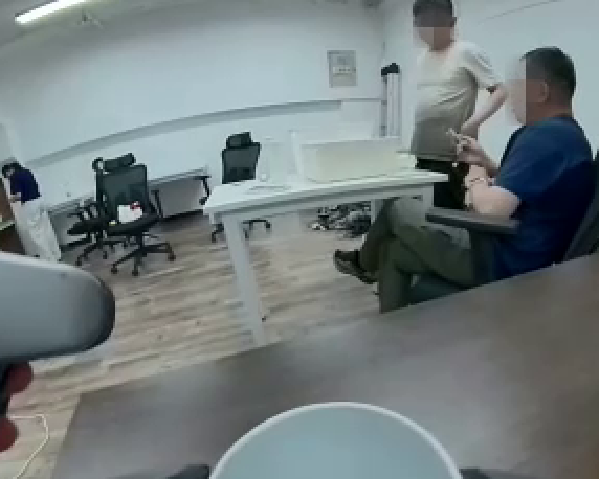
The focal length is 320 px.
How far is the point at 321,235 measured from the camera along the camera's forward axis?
10.087ft

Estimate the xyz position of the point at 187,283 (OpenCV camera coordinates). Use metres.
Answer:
(-0.887, 0.324, 2.429)

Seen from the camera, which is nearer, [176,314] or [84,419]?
[84,419]

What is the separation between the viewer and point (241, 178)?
3.584m

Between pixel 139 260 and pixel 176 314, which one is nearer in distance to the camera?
pixel 176 314

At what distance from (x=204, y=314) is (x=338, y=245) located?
1316mm

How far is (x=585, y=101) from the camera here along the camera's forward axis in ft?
6.202

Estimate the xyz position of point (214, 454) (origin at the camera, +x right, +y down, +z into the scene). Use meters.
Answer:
(-0.058, 0.134, 0.168)

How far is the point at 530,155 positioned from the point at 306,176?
0.819 metres

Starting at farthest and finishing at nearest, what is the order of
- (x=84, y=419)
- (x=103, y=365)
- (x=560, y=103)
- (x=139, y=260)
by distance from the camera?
(x=139, y=260) → (x=103, y=365) → (x=560, y=103) → (x=84, y=419)

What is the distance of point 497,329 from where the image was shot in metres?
0.244

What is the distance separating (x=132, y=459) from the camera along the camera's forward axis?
0.169 metres

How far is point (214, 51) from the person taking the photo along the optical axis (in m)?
4.254

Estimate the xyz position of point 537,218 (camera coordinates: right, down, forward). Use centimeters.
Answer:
(62.9, -8.5, 72.6)

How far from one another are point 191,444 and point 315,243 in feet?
8.913

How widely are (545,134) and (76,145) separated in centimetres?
520.2

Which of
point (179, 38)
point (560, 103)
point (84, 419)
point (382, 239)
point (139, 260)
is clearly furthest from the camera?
point (179, 38)

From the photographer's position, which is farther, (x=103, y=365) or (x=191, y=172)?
(x=191, y=172)

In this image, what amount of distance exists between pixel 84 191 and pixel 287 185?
14.343 ft

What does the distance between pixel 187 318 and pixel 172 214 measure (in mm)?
3067

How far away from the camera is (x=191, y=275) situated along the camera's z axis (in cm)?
258.6

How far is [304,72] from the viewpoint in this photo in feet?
15.120

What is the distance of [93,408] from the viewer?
222mm
